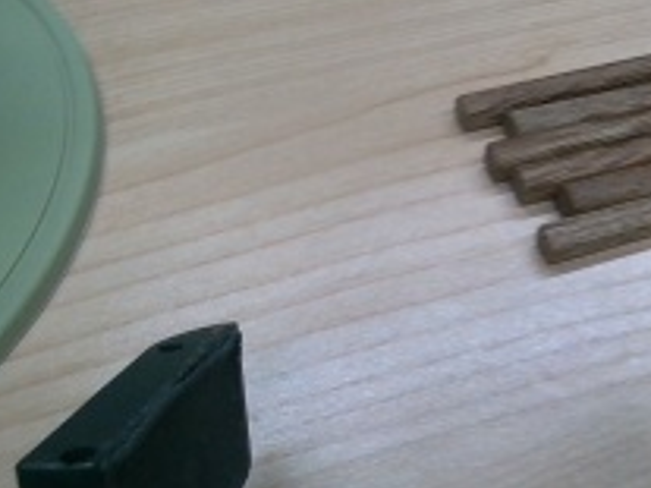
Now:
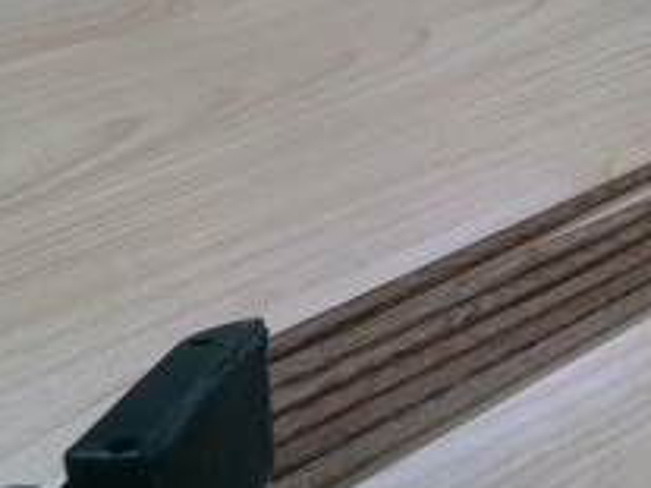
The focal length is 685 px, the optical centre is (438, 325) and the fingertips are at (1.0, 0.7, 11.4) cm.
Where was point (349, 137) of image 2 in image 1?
out of view
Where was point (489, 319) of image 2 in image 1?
out of view
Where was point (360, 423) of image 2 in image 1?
out of view
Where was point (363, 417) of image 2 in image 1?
out of view
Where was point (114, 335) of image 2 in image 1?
[386, 50]
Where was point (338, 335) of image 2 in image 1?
[650, 83]
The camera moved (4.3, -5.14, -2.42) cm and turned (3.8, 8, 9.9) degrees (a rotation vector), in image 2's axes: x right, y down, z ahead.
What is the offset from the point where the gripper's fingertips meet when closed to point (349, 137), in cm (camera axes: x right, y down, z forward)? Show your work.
Same point in image 1: out of view, so can't triangulate
Depth ≈ 23.6 cm
Right of the camera = (x − centre x) × depth / focal length = (349 − 438) × 23.6 / 685 = -3.1 cm
Down from the camera = (y − centre y) × depth / focal length = (137 − 325) × 23.6 / 685 = -6.5 cm
From the fingertips = (right, down, depth) − fingertips = (-3.1, -6.5, 23.6) − (1.0, 0.7, 11.4) = (-4.1, -7.2, 12.2) cm
Between the fingers? no
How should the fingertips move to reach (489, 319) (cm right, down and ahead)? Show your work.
Same point in image 1: out of view, so can't triangulate
Depth ≈ 19.1 cm
Right of the camera = (x − centre x) × depth / focal length = (489 − 438) × 19.1 / 685 = 1.4 cm
Down from the camera = (y − centre y) × depth / focal length = (319 − 325) × 19.1 / 685 = -0.2 cm
From the fingertips = (right, down, depth) − fingertips = (1.4, -0.2, 19.1) − (1.0, 0.7, 11.4) = (0.4, -0.9, 7.7) cm
Between the fingers? no
